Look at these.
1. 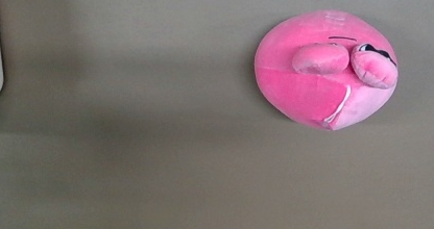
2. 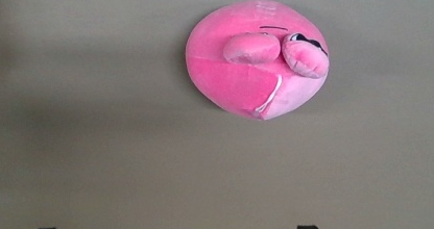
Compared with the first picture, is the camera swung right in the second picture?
yes
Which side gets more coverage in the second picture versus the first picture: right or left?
right
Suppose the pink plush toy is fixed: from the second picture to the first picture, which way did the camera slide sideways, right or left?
left
